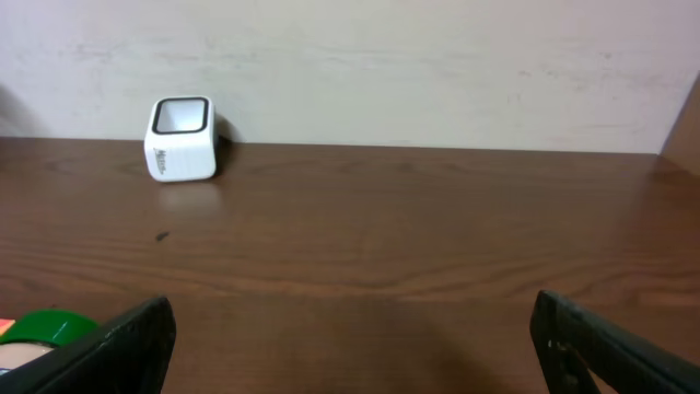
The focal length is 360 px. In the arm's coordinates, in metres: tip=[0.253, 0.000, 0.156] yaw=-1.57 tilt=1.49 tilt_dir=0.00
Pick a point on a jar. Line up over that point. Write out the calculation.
Jar: pixel (51, 327)
Spot straight below the gripper: below the image
Offset right in the image ≈ -0.176 m
Offset up in the image ≈ 0.077 m
Image right, in the arm's axes = (cos(yaw), sin(yaw)) = (cos(-1.57), sin(-1.57)) = (0.001, -1.000)
Image up, in the arm's axes = (-sin(yaw), cos(yaw)) = (1.000, 0.001)
Move = offset right × image right + offset up × image up = -0.176 × (0.001, -1.000) + 0.077 × (1.000, 0.001) = (0.077, 0.176) m
Target = tip + move = (0.253, 0.000) + (0.077, 0.176) = (0.330, 0.176) m
Distance to move = √(0.077² + 0.176²) = 0.192 m
Lined up before the move (within 0.02 m)? 0.192 ≥ 0.02, so no
